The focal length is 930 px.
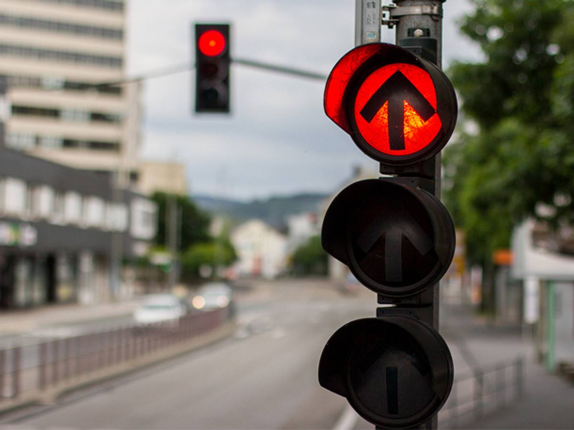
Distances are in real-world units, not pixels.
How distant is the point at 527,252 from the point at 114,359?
39.3 ft

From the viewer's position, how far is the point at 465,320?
5447 cm

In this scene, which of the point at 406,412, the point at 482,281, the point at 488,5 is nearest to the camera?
the point at 406,412

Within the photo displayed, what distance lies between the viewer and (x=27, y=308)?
52.4 m

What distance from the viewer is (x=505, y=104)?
18.4 meters

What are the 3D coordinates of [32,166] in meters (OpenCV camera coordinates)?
(-13.98, -2.68, 50.97)

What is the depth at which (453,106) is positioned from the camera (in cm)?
362

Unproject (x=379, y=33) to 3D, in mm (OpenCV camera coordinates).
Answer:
(395, -778, 3984)

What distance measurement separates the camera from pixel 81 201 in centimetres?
6041

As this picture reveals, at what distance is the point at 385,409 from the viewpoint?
3.57 metres

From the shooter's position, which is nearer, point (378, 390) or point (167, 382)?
point (378, 390)

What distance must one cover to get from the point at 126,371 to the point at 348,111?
20.5 m

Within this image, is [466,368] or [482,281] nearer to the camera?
[466,368]

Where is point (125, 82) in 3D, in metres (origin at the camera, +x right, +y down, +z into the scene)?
(-2.29, -1.88, 13.20)

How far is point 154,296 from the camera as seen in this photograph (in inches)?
1614

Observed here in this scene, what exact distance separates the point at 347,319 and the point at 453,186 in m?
10.6

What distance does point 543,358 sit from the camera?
28.3 meters

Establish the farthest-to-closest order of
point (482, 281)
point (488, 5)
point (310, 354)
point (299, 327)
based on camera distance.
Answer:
point (482, 281)
point (299, 327)
point (310, 354)
point (488, 5)

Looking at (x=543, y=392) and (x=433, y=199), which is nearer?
(x=433, y=199)

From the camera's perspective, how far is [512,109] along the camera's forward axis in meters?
18.5

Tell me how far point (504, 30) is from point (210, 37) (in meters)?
8.68

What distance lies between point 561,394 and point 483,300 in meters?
39.3

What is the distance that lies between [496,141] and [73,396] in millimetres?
15510
